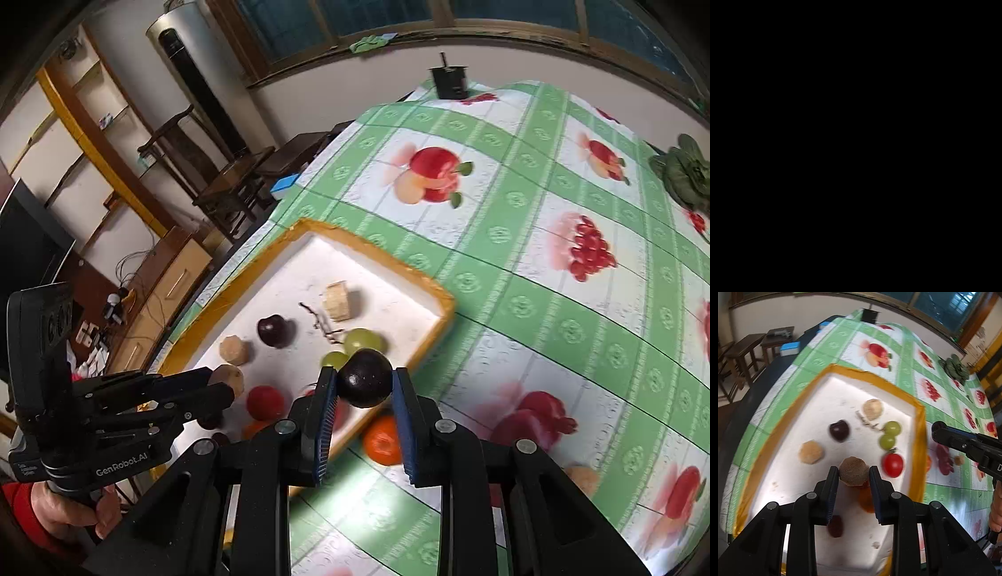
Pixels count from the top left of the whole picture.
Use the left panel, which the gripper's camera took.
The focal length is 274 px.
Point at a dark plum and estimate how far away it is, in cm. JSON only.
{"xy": [365, 386], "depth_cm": 11.4}
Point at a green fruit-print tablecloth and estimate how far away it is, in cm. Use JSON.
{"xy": [555, 310], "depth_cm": 18.3}
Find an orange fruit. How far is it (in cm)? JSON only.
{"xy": [384, 439], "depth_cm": 15.4}
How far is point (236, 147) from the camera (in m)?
1.416
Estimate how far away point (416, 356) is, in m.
0.165
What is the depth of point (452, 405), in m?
0.178
